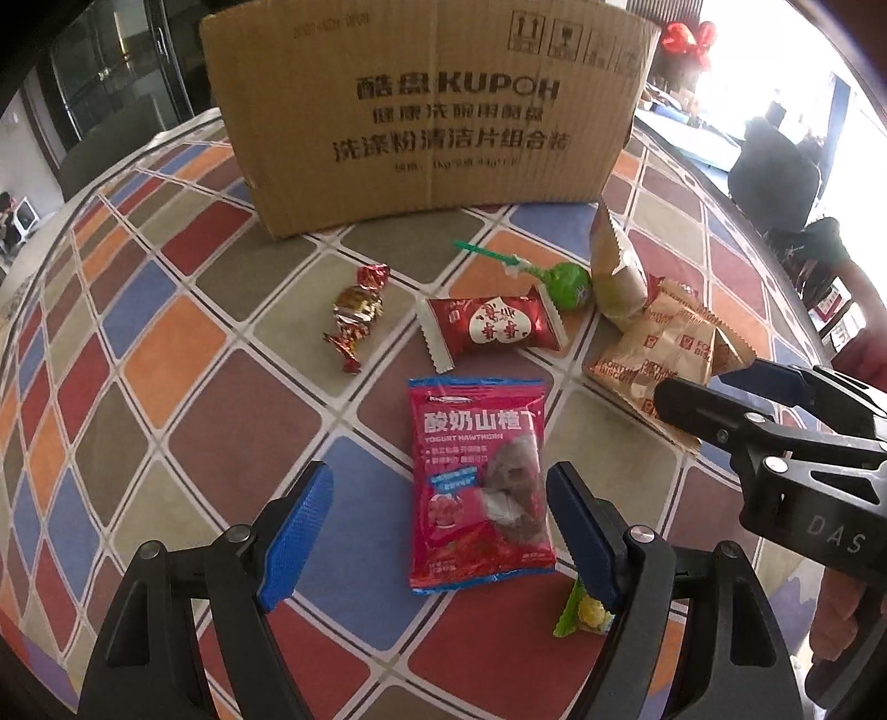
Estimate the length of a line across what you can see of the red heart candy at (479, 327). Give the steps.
Physical size ≈ 6.3 cm
Edges: (425, 338), (557, 313)
Apparent size = √((557 - 425)² + (338 - 313)²) = 134 px
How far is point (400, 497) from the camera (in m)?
0.127
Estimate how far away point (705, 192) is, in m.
0.255
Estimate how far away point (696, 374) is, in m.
0.114
